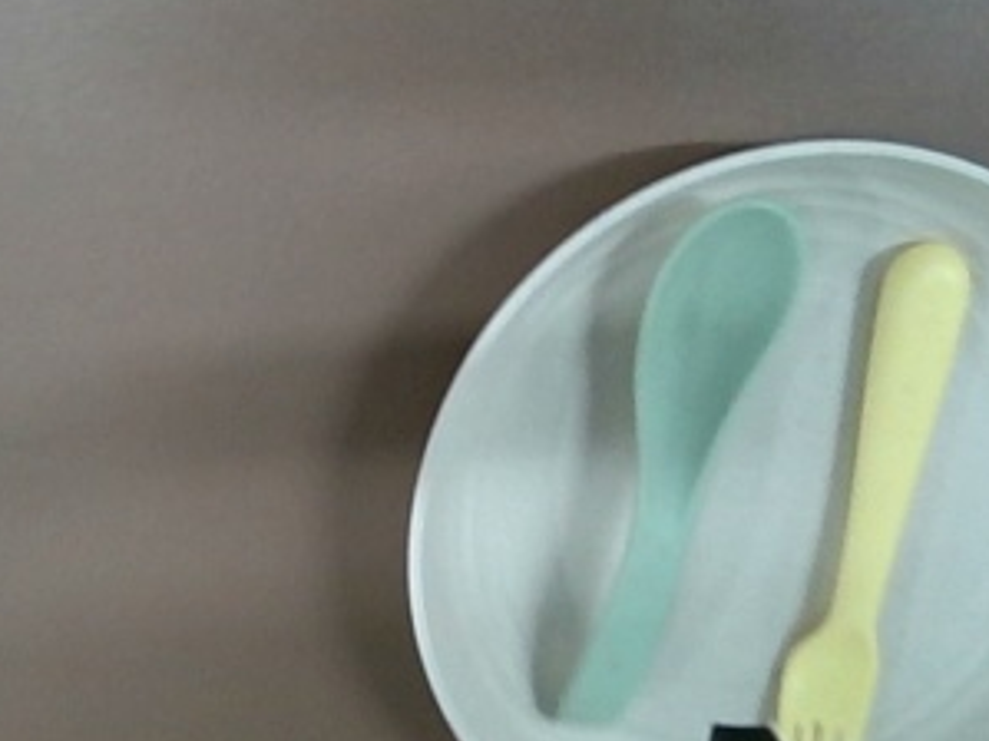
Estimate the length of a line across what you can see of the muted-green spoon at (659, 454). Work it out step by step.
Actual span: about 14.5 cm
Opposite edges: (560, 715), (756, 202)
Apparent span = sqrt((756 - 560)^2 + (715 - 202)^2) = 549 px
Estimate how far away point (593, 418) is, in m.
0.330
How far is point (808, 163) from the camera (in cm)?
30.5
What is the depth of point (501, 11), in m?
0.301
